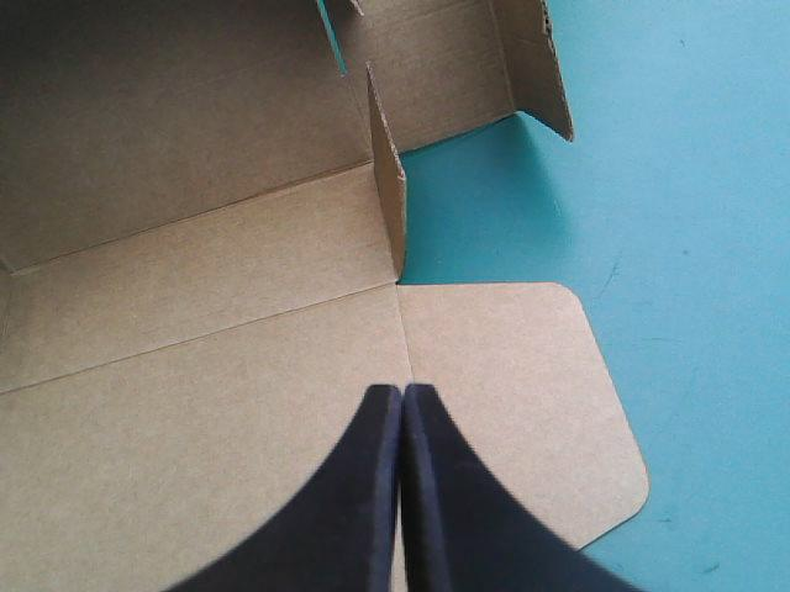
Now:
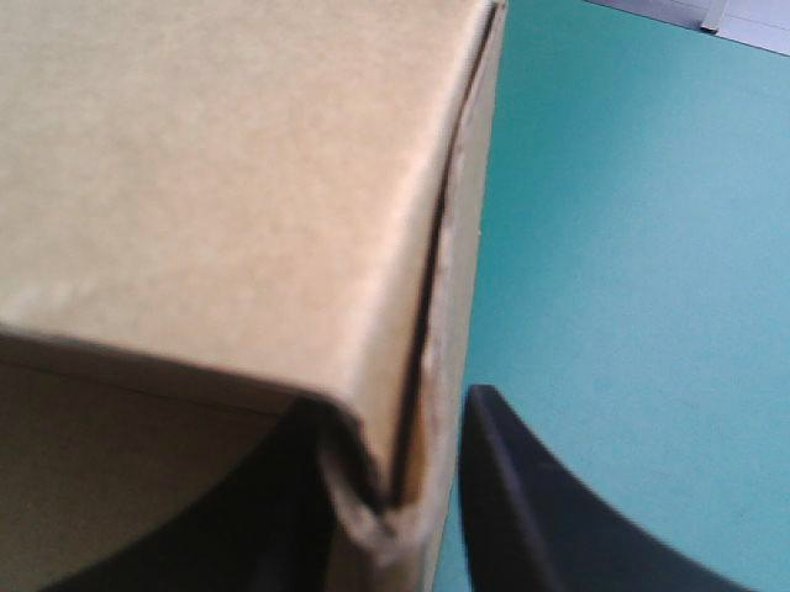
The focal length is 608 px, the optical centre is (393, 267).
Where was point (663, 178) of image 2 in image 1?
out of view
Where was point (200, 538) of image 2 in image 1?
on the gripper
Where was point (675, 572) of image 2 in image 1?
on the gripper
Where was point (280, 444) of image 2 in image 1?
on the gripper
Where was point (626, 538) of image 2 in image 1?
on the gripper
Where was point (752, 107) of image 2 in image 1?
out of view
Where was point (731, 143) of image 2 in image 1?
out of view
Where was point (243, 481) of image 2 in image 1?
on the gripper
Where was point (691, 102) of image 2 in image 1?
out of view
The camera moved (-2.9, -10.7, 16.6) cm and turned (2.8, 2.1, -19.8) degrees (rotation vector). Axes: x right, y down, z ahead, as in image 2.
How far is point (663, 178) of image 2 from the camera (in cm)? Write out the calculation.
Same point in image 1: out of view, so can't triangulate
Depth ≈ 33.4 cm
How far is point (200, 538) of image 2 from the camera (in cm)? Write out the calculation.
Same point in image 1: it moves with the camera, so can't triangulate
Depth ≈ 6.8 cm
